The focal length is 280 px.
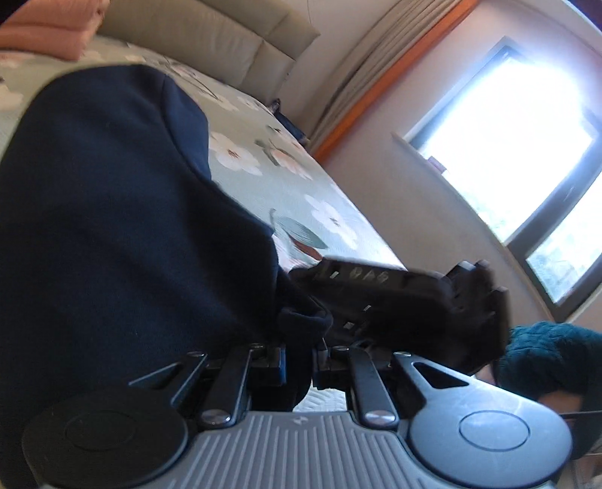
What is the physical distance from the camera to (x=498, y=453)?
4.0 centimetres

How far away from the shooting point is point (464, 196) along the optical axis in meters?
1.61

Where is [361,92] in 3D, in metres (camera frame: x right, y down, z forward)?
(0.415, -1.160, 1.596)

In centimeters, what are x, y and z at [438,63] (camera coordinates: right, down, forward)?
(99.6, -144.8, 143.1)

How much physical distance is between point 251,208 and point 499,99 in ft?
6.64

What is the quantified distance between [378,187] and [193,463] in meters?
1.88

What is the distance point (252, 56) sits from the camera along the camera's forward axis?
46.78 inches

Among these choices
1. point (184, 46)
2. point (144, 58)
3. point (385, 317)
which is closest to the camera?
point (385, 317)

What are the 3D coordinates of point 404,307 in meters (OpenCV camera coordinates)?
(0.061, 0.024, 0.154)

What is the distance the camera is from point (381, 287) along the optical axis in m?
0.15

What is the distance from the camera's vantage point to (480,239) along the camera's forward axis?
1520 millimetres

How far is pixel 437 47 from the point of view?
1401 millimetres

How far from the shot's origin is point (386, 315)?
0.16 metres

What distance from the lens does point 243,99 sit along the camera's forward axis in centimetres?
120.9

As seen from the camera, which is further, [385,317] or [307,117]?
[307,117]

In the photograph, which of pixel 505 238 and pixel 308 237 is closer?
pixel 308 237

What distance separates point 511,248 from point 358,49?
5.613 feet

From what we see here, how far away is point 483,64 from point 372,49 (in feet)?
2.72

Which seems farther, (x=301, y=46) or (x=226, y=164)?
(x=301, y=46)

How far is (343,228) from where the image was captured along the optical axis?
73.4 centimetres

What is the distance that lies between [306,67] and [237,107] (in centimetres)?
94.5

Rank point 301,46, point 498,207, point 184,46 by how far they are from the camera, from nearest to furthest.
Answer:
1. point 184,46
2. point 301,46
3. point 498,207

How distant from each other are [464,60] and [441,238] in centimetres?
135.0
